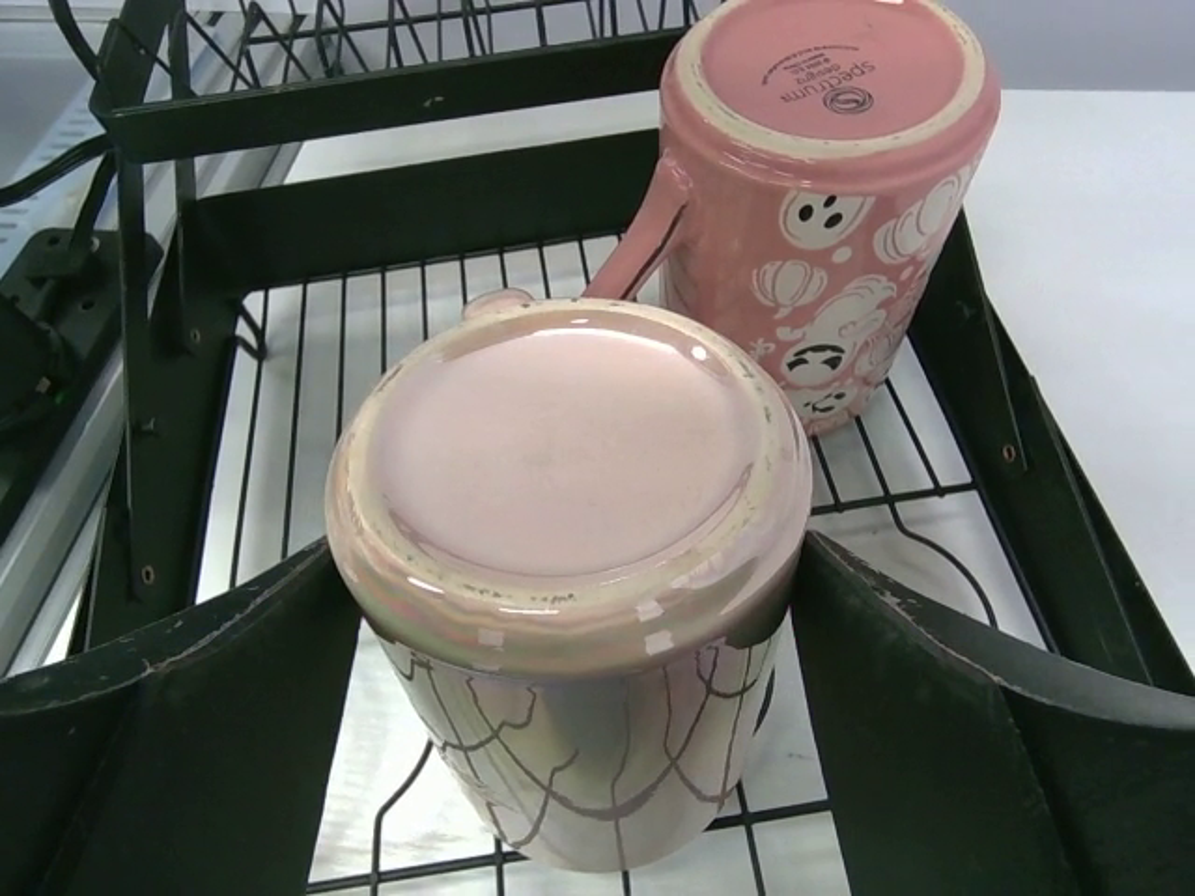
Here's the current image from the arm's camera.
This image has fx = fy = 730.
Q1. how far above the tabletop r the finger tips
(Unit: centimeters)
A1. 10.6 centimetres

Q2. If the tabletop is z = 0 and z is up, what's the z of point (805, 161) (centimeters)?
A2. 13.2 centimetres

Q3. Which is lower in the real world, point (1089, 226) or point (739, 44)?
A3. point (1089, 226)

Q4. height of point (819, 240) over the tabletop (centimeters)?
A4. 11.2 centimetres

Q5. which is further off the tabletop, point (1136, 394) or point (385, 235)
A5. point (385, 235)

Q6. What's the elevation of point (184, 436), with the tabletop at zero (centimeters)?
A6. 2.7 centimetres

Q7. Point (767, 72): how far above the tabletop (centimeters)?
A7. 13.0 centimetres

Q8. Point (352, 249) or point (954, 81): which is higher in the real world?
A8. point (954, 81)

